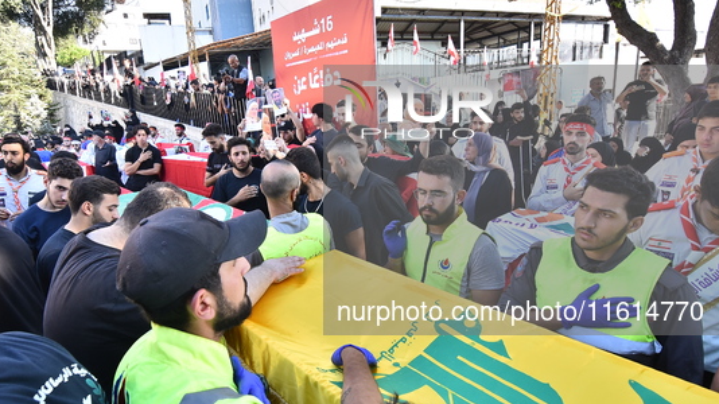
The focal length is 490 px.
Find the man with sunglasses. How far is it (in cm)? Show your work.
Position in the image: (444, 239)
Endpoints: (420, 163), (480, 303)
Apparent span = √((480 - 420)² + (303 - 163)²) = 152 px
Real span ≈ 60.3 cm
Depth = focal length × real span / apparent span = 490 × 60.3 / 152 = 194.4 cm
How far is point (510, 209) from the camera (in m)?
1.890
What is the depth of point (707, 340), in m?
1.657
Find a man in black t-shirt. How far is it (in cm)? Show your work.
Position in the image: (96, 291)
Endpoints: (77, 358), (155, 183)
Apparent span = √((155 - 77)² + (358 - 183)²) = 192 px
Real span ≈ 73.3 cm
Depth = focal length × real span / apparent span = 490 × 73.3 / 192 = 187.1 cm
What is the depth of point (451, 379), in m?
1.490
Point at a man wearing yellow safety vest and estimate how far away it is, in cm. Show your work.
Position in the image: (611, 283)
Endpoints: (571, 237), (698, 383)
Apparent span = √((698 - 571)² + (383 - 237)²) = 194 px
Real span ≈ 65.6 cm
Depth = focal length × real span / apparent span = 490 × 65.6 / 194 = 165.7 cm
